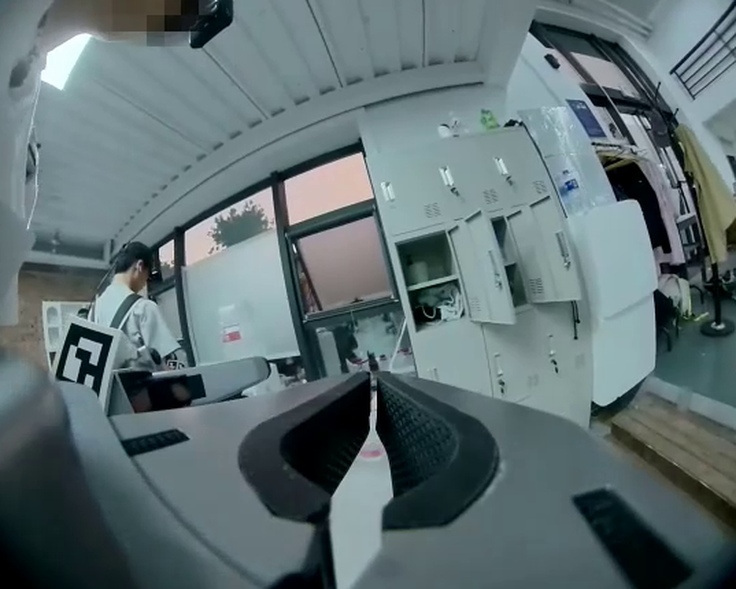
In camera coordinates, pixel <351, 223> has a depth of 67.8in.
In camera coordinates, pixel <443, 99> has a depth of 47.9in.
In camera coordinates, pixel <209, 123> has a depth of 46.9in.
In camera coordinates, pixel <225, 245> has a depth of 78.6in.
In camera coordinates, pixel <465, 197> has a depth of 32.9in.
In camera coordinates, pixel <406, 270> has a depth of 39.3in.
